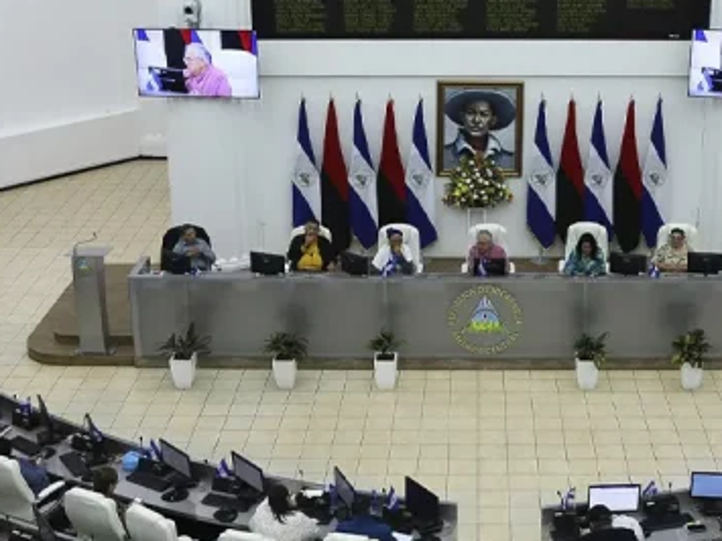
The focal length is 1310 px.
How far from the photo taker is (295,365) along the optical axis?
47.6 feet

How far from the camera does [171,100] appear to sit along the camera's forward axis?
1663 cm

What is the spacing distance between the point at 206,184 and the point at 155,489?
654 cm

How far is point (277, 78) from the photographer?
16521mm

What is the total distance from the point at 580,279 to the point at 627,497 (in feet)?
14.5

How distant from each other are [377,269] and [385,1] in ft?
11.5

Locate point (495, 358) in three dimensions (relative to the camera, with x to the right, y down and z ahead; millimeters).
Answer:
(1510, 994, 14666)

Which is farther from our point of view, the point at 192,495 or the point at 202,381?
the point at 202,381

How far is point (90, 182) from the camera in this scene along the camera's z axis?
21.6 m

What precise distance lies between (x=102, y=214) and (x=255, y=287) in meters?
6.18

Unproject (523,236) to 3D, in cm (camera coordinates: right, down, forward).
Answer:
(216, -44, 1726)

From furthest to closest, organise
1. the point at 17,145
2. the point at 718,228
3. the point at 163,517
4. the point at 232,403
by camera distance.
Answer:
1. the point at 17,145
2. the point at 718,228
3. the point at 232,403
4. the point at 163,517

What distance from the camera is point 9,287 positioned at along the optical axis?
683 inches

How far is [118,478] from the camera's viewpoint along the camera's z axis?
36.8ft

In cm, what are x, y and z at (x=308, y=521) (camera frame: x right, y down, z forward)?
(-39, 190, 1006)

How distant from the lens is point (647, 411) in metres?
13.6

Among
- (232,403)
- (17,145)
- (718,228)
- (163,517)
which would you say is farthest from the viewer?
(17,145)

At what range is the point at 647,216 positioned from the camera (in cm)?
1668

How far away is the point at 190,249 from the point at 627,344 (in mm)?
5065

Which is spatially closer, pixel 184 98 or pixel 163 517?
pixel 163 517

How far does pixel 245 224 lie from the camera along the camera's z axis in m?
17.1

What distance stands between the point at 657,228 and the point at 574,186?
4.05 feet

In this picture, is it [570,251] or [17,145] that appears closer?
[570,251]
